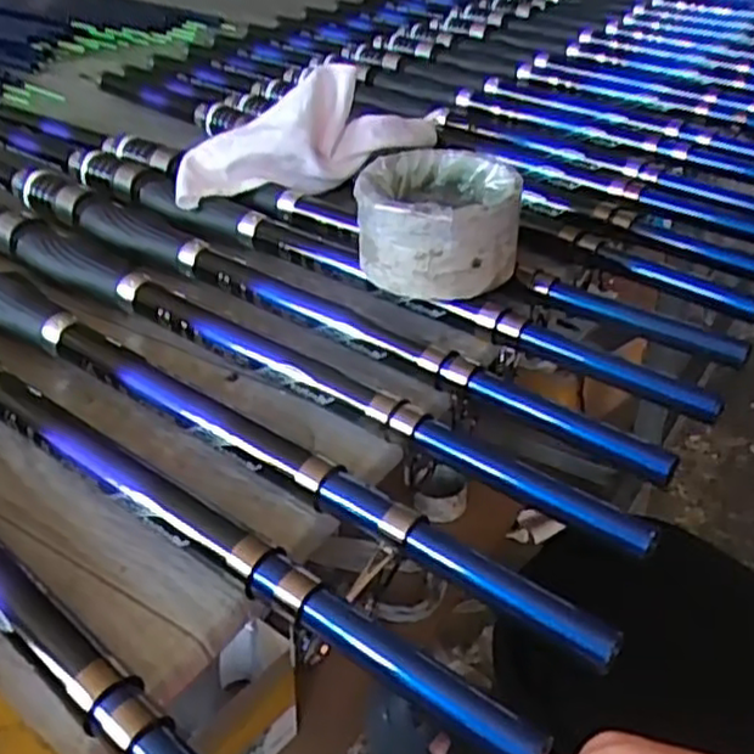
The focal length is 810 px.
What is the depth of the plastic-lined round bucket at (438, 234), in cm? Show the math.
Endpoints: (357, 224), (519, 224)
Physical span ~ 8.3 cm
Span in pixels = 519 - 357 = 162 px
Depth = focal length * physical span / span in pixels = 810 * 8.3 / 162 = 41.5 cm
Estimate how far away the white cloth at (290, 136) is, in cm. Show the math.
Endpoints: (181, 208), (399, 115)
Physical span ~ 15.6 cm
Span in pixels = sqrt((399 - 181)**2 + (208 - 115)**2) = 237 px
Depth = focal length * physical span / span in pixels = 810 * 15.6 / 237 = 53.3 cm
